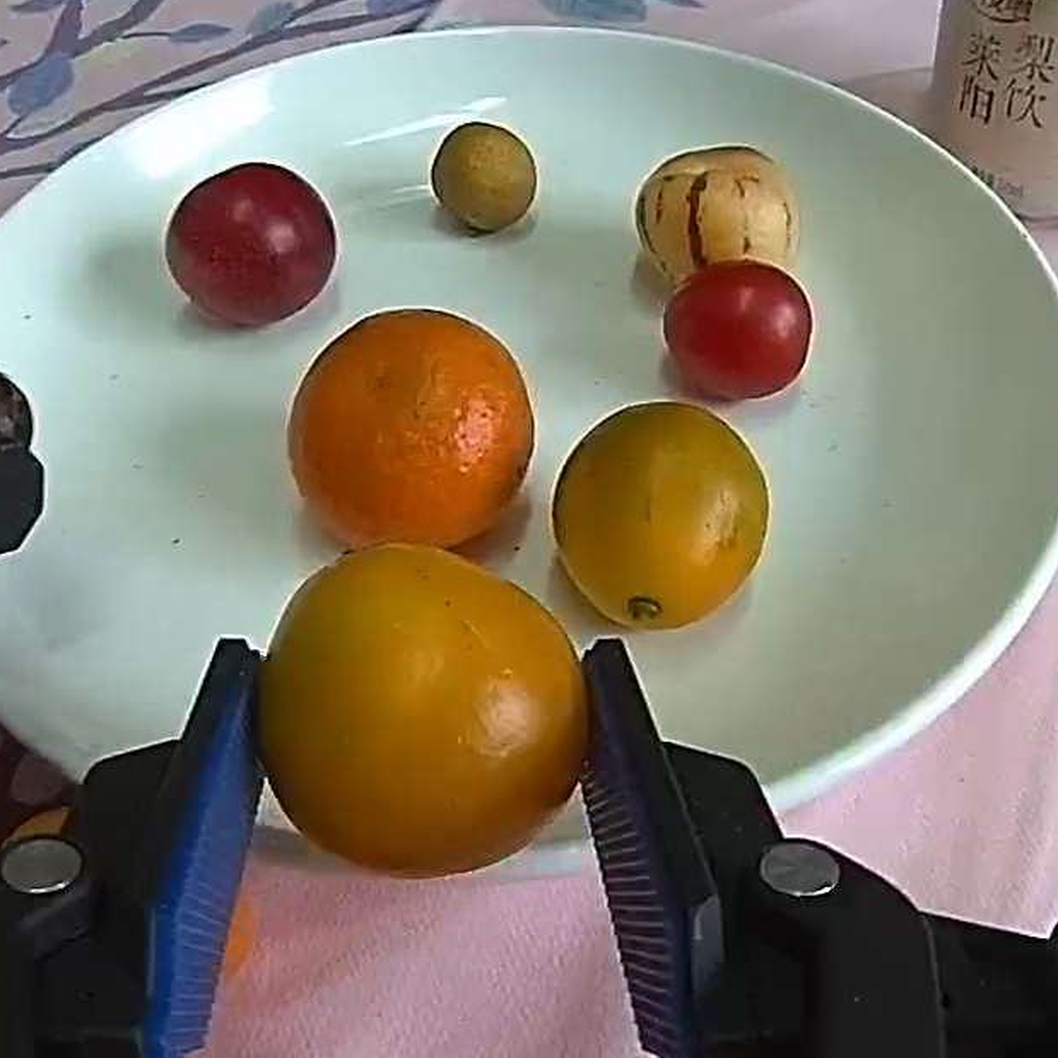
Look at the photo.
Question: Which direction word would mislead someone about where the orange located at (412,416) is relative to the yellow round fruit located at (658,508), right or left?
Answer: right

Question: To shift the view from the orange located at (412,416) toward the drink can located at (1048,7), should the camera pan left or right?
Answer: right

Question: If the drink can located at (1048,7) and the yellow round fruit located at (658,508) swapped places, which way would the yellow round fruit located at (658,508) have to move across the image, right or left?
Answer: right

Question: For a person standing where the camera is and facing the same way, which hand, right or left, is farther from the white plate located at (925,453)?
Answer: left

